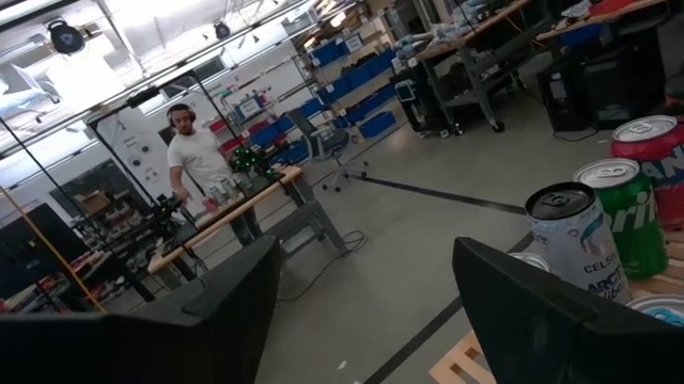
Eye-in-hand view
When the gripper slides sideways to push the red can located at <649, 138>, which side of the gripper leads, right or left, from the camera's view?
right

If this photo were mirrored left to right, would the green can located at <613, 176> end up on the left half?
yes

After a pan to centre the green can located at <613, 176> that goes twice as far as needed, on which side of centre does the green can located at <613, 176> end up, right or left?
left

